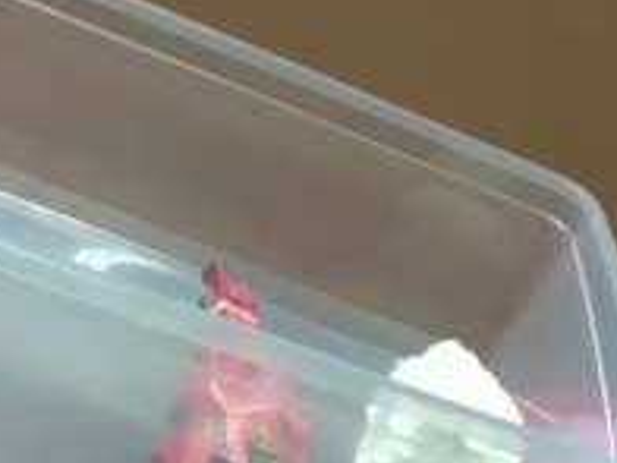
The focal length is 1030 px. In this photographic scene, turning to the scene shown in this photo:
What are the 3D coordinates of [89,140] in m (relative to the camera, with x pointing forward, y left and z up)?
(0.428, 0.086, 0.036)

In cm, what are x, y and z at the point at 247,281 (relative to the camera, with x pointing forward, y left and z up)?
(44.3, 2.5, -2.2)

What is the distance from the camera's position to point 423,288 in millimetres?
434

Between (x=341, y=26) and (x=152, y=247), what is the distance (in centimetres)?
20.9

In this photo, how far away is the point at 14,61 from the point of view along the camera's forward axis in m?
0.417

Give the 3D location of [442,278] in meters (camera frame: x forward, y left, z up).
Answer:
(0.429, -0.057, -0.020)

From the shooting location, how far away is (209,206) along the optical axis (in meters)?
0.434

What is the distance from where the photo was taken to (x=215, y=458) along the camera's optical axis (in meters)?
0.266

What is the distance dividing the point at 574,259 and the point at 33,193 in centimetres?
22.5

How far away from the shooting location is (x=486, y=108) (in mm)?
600

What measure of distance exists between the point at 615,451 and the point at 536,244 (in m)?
0.146

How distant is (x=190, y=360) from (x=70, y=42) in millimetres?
197

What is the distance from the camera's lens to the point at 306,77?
15.92 inches

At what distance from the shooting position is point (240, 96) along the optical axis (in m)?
0.407

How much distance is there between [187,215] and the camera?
438 millimetres

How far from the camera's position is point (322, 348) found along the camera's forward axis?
42.9cm
